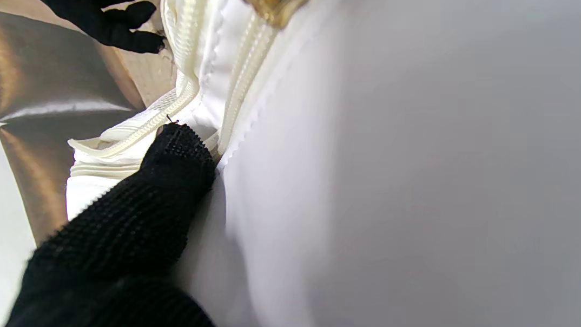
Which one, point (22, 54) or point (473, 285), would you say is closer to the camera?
point (473, 285)

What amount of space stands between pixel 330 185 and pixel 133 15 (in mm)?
315

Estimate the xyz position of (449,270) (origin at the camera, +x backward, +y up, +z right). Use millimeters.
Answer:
(-59, -22, 32)

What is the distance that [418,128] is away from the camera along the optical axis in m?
0.07

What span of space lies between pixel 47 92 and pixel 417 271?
0.61 meters

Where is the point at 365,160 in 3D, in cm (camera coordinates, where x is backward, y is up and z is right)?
(-7.2, 0.1, 1.8)

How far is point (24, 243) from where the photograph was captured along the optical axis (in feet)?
1.15

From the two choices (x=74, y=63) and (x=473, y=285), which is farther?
(x=74, y=63)

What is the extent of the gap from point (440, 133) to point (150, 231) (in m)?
0.07

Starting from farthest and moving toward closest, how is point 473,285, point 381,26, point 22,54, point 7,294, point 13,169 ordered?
point 22,54
point 13,169
point 7,294
point 381,26
point 473,285

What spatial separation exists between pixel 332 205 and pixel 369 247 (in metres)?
0.01

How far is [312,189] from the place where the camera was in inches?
3.03

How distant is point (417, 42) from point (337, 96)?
0.02m

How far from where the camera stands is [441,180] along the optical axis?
63 millimetres

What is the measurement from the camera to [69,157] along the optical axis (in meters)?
0.43

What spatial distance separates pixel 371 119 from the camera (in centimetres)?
7.3

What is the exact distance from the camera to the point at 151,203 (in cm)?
7.2

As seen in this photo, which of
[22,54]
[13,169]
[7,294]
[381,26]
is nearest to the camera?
[381,26]

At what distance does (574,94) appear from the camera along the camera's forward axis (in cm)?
5.6

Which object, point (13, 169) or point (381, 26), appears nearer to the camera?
point (381, 26)

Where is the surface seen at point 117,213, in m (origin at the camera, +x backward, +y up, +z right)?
(-0.065, -0.011, -0.040)

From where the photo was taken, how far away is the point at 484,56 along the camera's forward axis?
6.5 centimetres
